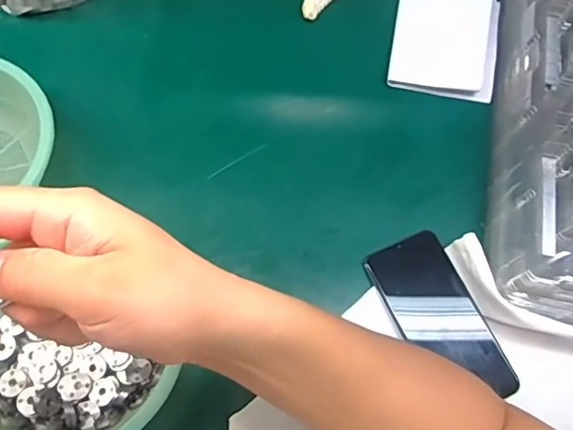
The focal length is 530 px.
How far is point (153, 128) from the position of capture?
1.781 ft

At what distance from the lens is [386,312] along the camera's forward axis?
1.508 ft

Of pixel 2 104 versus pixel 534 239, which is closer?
pixel 534 239

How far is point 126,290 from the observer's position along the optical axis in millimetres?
222

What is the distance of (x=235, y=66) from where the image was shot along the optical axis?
1.844 ft

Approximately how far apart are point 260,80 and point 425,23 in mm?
194

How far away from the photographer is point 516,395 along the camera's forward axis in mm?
435

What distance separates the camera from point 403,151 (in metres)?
0.53

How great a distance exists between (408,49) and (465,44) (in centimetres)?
6.1

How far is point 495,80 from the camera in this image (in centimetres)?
55.2

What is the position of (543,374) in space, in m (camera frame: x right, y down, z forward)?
(0.215, 0.133, 0.440)

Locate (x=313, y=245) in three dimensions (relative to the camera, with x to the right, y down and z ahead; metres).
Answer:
(0.025, 0.029, 0.496)

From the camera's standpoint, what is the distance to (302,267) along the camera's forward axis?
0.49m

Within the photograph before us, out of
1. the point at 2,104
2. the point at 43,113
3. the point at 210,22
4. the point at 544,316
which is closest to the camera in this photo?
the point at 544,316

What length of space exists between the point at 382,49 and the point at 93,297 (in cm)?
45.0

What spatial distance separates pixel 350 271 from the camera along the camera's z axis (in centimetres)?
48.5

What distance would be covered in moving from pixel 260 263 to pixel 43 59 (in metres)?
0.33

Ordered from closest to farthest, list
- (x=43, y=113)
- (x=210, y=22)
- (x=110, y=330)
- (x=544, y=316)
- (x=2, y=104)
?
(x=110, y=330), (x=544, y=316), (x=43, y=113), (x=2, y=104), (x=210, y=22)

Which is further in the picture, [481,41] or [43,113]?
[481,41]

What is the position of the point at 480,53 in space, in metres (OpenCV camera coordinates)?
(0.205, -0.171, 0.557)

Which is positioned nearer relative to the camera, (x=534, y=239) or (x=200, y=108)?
(x=534, y=239)

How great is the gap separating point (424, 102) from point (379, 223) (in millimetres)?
137

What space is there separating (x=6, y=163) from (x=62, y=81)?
11.0 cm
